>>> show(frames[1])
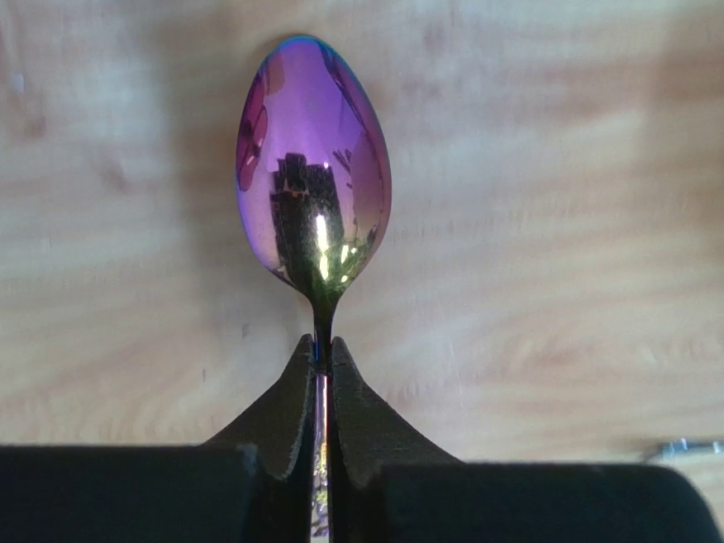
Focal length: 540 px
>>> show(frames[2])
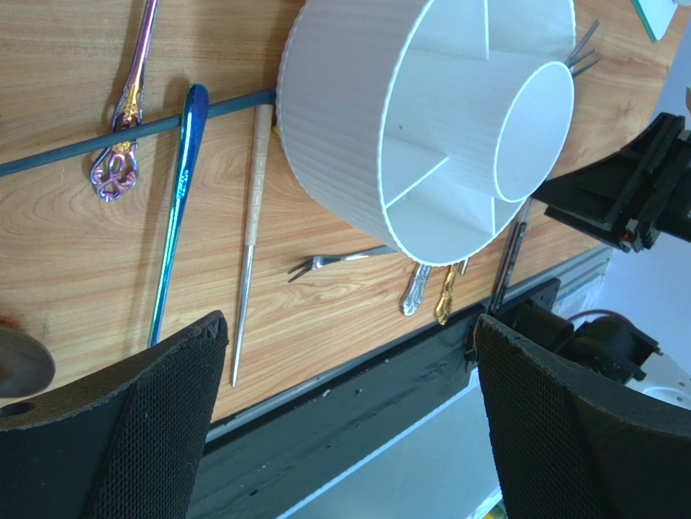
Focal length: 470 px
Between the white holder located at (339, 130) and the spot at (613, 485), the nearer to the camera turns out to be the spot at (613, 485).
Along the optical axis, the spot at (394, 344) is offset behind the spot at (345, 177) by 24 centimeters.
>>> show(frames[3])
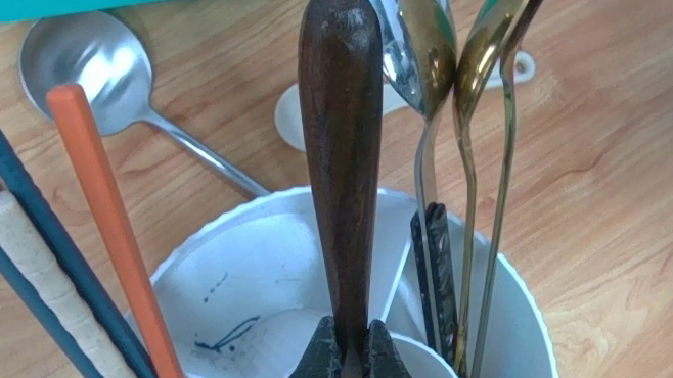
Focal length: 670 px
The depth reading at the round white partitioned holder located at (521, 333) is 23 centimeters.
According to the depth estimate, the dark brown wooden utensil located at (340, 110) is 10 centimeters from the camera.
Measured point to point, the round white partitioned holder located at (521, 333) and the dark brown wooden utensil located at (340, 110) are 15 centimeters apart.
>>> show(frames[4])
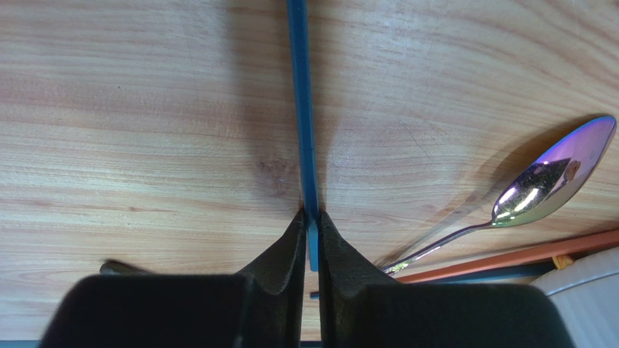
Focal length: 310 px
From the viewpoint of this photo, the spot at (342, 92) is 10 centimeters away.
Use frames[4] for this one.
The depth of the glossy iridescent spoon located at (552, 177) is 12 centimeters.
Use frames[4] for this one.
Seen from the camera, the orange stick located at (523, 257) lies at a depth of 19 centimeters.
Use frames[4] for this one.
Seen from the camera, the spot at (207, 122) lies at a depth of 10 centimeters.
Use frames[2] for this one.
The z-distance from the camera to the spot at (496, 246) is 49 centimeters.
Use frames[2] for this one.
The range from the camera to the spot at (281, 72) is 22 centimeters.
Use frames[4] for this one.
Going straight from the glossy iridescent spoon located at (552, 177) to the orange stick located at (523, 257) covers 9 centimeters.
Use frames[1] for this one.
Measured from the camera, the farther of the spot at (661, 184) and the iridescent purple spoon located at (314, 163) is the spot at (661, 184).
